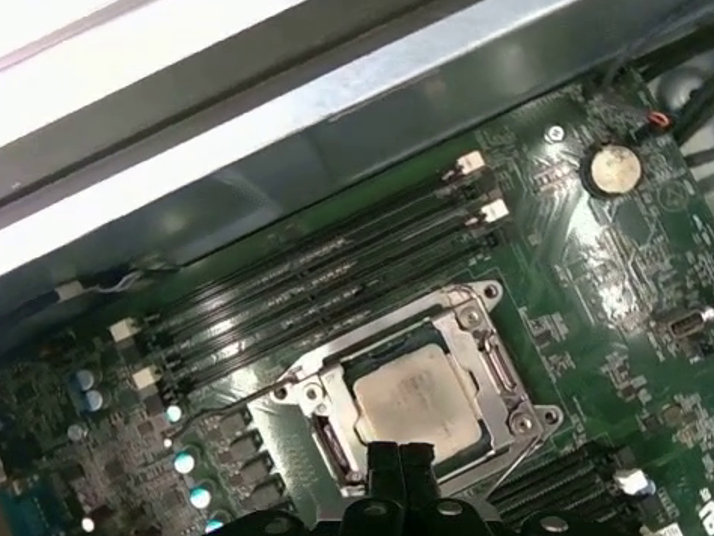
farther one between pixel x=640, y=15 and pixel x=53, y=426 ... pixel x=53, y=426
farther one between pixel x=213, y=80 and pixel x=214, y=472 ... pixel x=214, y=472
farther one between pixel x=386, y=417 and pixel x=201, y=160 ... pixel x=386, y=417
pixel x=360, y=481 z distance from camera ... 0.236 metres
spatial distance pixel x=386, y=417 to pixel x=213, y=80 ... 0.171 metres
3D dist pixel x=201, y=160 to pixel x=360, y=481 ... 0.175 metres
